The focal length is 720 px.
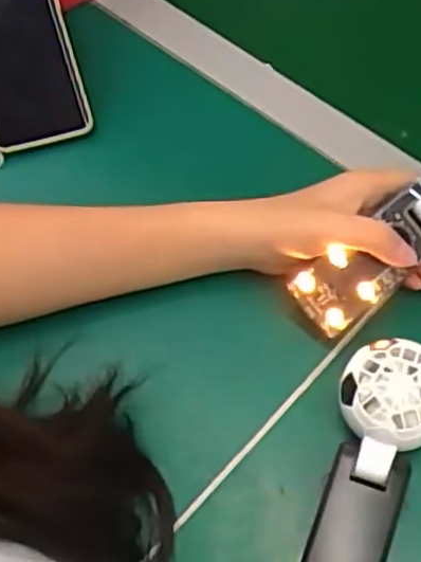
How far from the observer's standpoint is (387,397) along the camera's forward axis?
389 millimetres

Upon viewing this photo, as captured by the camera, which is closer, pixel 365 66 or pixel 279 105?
pixel 279 105

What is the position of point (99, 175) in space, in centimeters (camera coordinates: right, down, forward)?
(-8.5, -8.1, 57.8)

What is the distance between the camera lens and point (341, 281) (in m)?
0.443

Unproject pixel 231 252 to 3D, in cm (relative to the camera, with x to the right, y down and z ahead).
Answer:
(1.3, -1.8, 46.5)

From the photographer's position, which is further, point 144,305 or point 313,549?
point 144,305

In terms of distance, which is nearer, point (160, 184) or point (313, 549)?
point (313, 549)

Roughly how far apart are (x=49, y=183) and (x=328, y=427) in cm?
29.2

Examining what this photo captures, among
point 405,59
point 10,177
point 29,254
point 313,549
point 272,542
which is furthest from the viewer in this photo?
point 405,59

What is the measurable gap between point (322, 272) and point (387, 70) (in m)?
0.479

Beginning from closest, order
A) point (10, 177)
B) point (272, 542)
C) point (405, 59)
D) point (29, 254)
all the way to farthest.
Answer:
point (272, 542) < point (29, 254) < point (10, 177) < point (405, 59)

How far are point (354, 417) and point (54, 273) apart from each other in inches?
8.45

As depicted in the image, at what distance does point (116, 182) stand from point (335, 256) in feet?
0.705

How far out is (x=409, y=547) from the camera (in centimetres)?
39.7

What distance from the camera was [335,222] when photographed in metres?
0.433

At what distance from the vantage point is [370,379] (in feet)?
1.295

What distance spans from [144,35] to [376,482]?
42.1cm

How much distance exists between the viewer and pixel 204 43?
0.607 metres

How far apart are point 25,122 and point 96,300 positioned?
0.156 m

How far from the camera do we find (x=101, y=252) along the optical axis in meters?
0.474

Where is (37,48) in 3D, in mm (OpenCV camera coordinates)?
(-128, -172, 566)

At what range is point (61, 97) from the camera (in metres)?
0.568

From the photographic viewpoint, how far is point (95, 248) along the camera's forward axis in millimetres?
473
